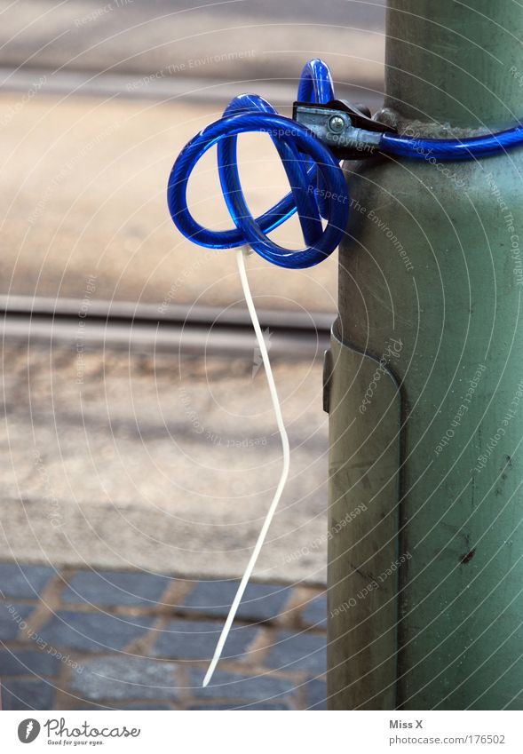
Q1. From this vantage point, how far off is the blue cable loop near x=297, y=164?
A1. 45.3 inches

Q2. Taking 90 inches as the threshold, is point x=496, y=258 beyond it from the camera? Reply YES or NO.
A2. NO

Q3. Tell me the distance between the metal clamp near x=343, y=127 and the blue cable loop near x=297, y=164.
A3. 1.9 inches

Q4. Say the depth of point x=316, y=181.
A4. 45.9 inches

